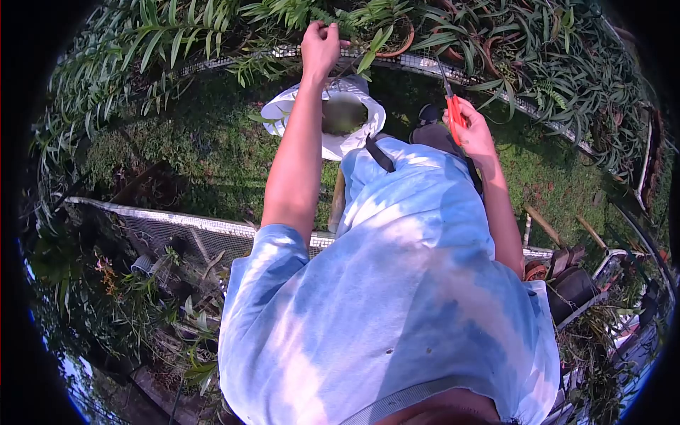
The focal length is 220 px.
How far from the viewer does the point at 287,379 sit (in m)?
0.145

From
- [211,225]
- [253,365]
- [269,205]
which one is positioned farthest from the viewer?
[211,225]

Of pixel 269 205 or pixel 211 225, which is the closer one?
pixel 269 205

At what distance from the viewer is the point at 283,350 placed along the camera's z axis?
0.543ft

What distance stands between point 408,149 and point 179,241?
1.014 metres

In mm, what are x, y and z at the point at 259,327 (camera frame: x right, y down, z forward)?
(-87, 102, 172)

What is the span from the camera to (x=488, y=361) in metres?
0.131

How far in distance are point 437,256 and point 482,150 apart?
24.9cm

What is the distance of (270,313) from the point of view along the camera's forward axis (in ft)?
0.616

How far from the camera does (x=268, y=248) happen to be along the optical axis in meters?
0.261

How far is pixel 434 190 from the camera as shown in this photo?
0.317m

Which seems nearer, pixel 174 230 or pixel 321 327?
pixel 321 327

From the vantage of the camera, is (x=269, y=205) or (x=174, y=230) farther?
(x=174, y=230)

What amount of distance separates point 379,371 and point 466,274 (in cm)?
13.5

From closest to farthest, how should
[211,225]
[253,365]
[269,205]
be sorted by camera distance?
[253,365], [269,205], [211,225]

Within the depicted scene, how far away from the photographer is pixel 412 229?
27.3cm

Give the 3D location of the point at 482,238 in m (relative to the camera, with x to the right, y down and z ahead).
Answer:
(0.199, 0.031, 0.290)

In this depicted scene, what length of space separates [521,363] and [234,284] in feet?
1.205

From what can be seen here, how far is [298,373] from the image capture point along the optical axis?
150mm

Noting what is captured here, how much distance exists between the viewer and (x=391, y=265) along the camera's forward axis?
0.220 metres

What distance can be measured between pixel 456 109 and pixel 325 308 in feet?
1.352

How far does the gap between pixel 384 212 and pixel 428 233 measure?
0.235 ft

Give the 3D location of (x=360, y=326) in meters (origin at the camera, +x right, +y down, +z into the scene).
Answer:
(0.007, 0.092, 0.169)
